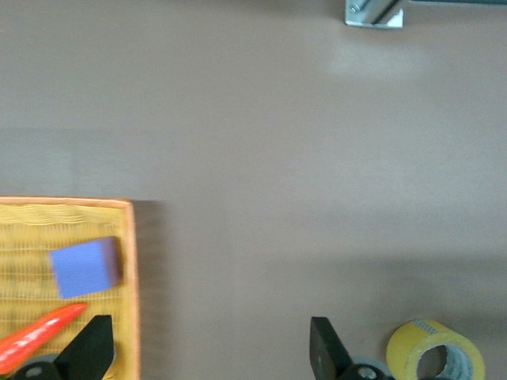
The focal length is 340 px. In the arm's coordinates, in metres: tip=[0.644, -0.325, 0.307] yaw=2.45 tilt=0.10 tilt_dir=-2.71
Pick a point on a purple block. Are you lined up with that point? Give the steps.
Purple block: at (84, 267)
Going straight down, the gripper lands at: (216, 253)
Offset right in the image ≈ -0.158 m
Offset up in the image ≈ -0.005 m
Image right, in the arm's axes = (cos(yaw), sin(yaw)) = (cos(2.45), sin(2.45)) = (-0.770, 0.638)
Image up, in the arm's axes = (-sin(yaw), cos(yaw)) = (-0.638, -0.770)
Move = offset right × image right + offset up × image up = -0.158 × (-0.770, 0.638) + (-0.005) × (-0.638, -0.770) = (0.125, -0.097) m
Target = tip + move = (0.644, -0.325) + (0.125, -0.097) = (0.769, -0.422) m
Length of the move = √(0.125² + (-0.097)²) = 0.158 m
Lined up (within 0.02 m)? 0.158 ≥ 0.02, so no
